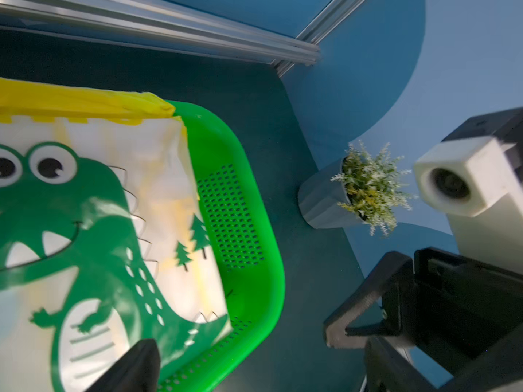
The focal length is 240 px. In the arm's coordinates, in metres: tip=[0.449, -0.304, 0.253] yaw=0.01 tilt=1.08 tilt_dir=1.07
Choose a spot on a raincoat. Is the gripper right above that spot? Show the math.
Raincoat: pixel (70, 211)
Spot straight below the gripper: (142, 316)
Offset right in the picture ≈ -0.063 m
Offset up in the picture ≈ 0.066 m
Picture right, in the arm's axes = (cos(yaw), sin(yaw)) = (cos(0.01), sin(0.01)) = (1.000, 0.010)
Picture up, in the arm's axes = (-sin(yaw), cos(yaw)) = (-0.010, 1.000)
Move = offset right × picture right + offset up × picture up = -0.063 × (1.000, 0.010) + 0.066 × (-0.010, 1.000) = (-0.064, 0.065) m
Target = tip + move = (0.449, -0.304) + (-0.064, 0.065) = (0.385, -0.239) m
Length of the move = √((-0.064)² + 0.065²) = 0.091 m
Lined up (within 0.02 m)? 0.091 ≥ 0.02, so no
